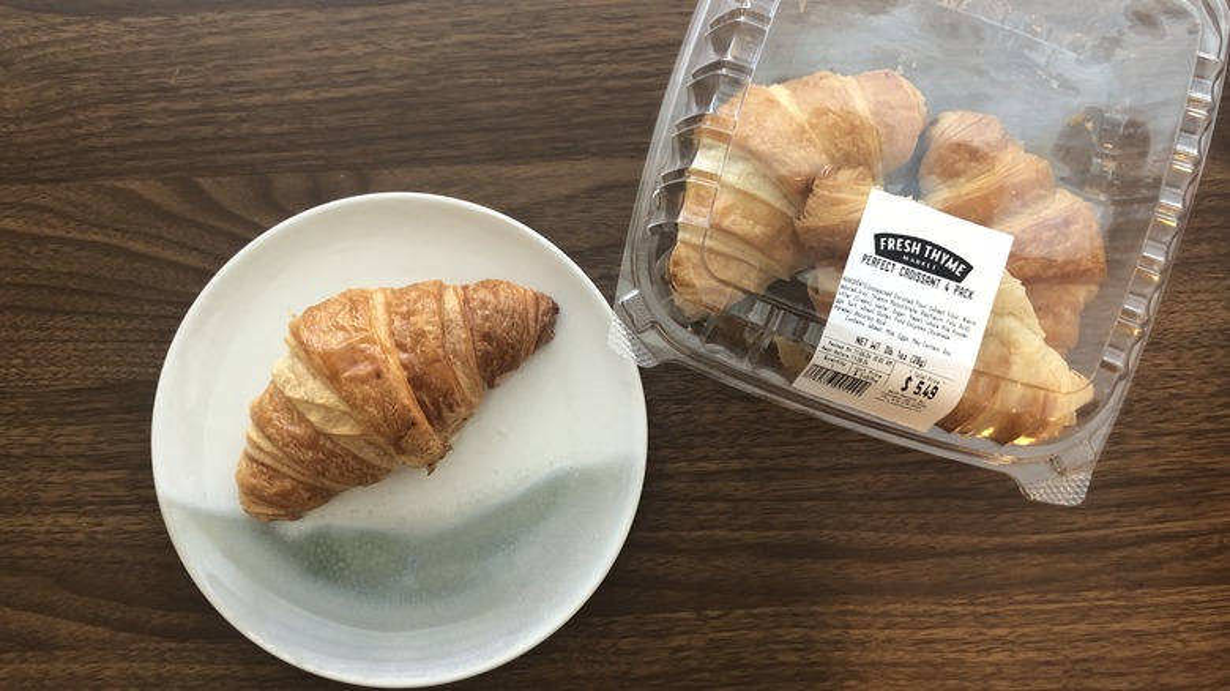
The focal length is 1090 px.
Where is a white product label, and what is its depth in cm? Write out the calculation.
Location: (909, 313)
Edge pixels: (868, 410), (946, 215)
Apparent size = √((946 - 868)² + (410 - 215)²) = 210 px
Real size ≈ 7.9 cm
Depth = focal length × real size / apparent size = 1090 × 7.9 / 210 = 41.0 cm
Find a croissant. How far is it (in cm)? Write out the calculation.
Location: (380, 387)
Edge pixels: (235, 478), (529, 289)
Apparent size = √((529 - 235)² + (478 - 289)²) = 350 px
Real size ≈ 15.7 cm
Depth = focal length × real size / apparent size = 1090 × 15.7 / 350 = 48.9 cm
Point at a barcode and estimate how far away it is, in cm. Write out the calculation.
Location: (836, 379)
Edge pixels: (805, 369), (868, 388)
Apparent size = √((868 - 805)² + (388 - 369)²) = 66 px
Real size ≈ 2.6 cm
Depth = focal length × real size / apparent size = 1090 × 2.6 / 66 = 42.9 cm
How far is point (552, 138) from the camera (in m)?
0.546
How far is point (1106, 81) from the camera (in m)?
0.464
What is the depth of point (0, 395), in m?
0.535
